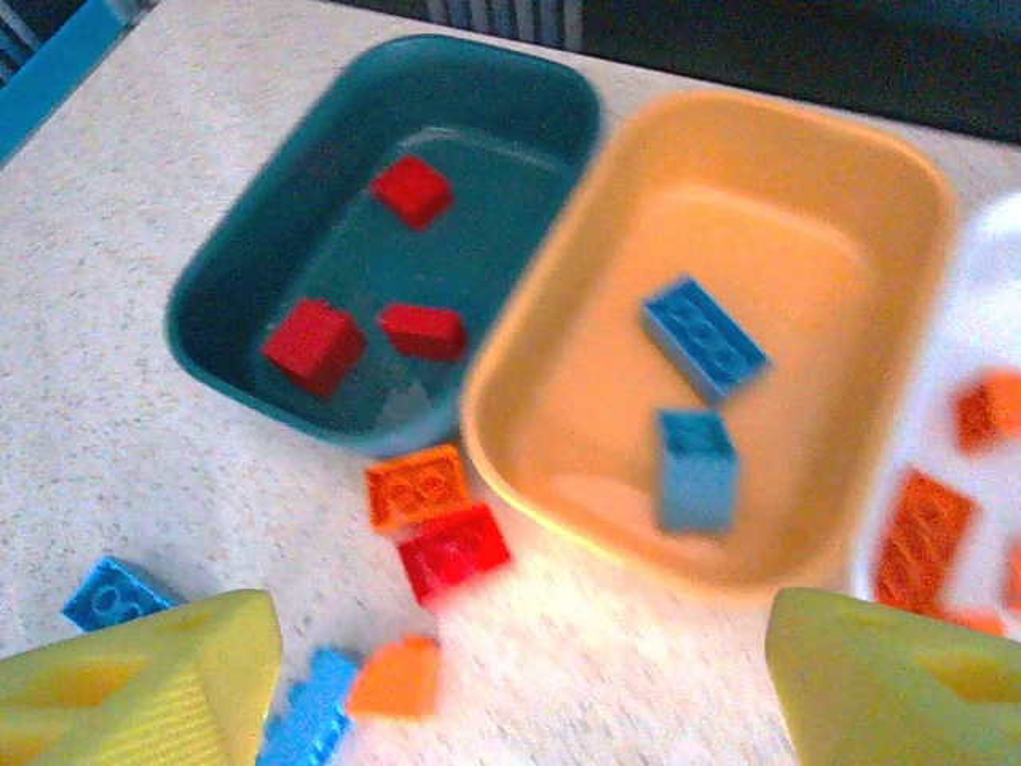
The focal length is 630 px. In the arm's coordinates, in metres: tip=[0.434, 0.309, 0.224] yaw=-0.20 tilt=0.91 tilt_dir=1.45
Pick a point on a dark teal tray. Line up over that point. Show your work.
Dark teal tray: pixel (543, 112)
Where the gripper would land: (570, 668)
Error right in the picture ≈ 0.000 m
Error up in the picture ≈ 0.302 m
Picture right, in the arm's axes = (cos(yaw), sin(yaw)) = (cos(-0.20), sin(-0.20)) = (0.980, -0.199)
Picture up, in the arm's axes = (-sin(yaw), cos(yaw)) = (0.199, 0.980)
Move = error right · picture right + error up · picture up = 0.000 · (0.980, -0.199) + 0.302 · (0.199, 0.980) = (0.060, 0.296) m
Goal = tip + move = (0.434, 0.309) + (0.060, 0.296) = (0.494, 0.605) m
Distance to move = √(0.060² + 0.296²) = 0.302 m
Lined up before the move (within 0.02 m)? 0.302 ≥ 0.02, so no
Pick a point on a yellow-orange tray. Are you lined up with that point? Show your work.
Yellow-orange tray: pixel (798, 240)
Where the gripper would land: (570, 668)
Error right in the picture ≈ 0.140 m
Error up in the picture ≈ 0.218 m
Picture right, in the arm's axes = (cos(yaw), sin(yaw)) = (cos(-0.20), sin(-0.20)) = (0.980, -0.199)
Picture up, in the arm's axes = (-sin(yaw), cos(yaw)) = (0.199, 0.980)
Move = error right · picture right + error up · picture up = 0.140 · (0.980, -0.199) + 0.218 · (0.199, 0.980) = (0.181, 0.186) m
Goal = tip + move = (0.434, 0.309) + (0.181, 0.186) = (0.615, 0.495) m
Distance to move = √(0.181² + 0.186²) = 0.260 m
Lined up (within 0.02 m)? 0.260 ≥ 0.02, so no
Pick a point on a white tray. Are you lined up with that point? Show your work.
White tray: pixel (981, 288)
Where the gripper would land: (570, 668)
Error right in the picture ≈ 0.214 m
Error up in the picture ≈ 0.168 m
Picture right, in the arm's axes = (cos(yaw), sin(yaw)) = (cos(-0.20), sin(-0.20)) = (0.980, -0.199)
Picture up, in the arm's axes = (-sin(yaw), cos(yaw)) = (0.199, 0.980)
Move = error right · picture right + error up · picture up = 0.214 · (0.980, -0.199) + 0.168 · (0.199, 0.980) = (0.243, 0.122) m
Goal = tip + move = (0.434, 0.309) + (0.243, 0.122) = (0.677, 0.431) m
Distance to move = √(0.243² + 0.122²) = 0.272 m
Lined up (within 0.02 m)? 0.272 ≥ 0.02, so no
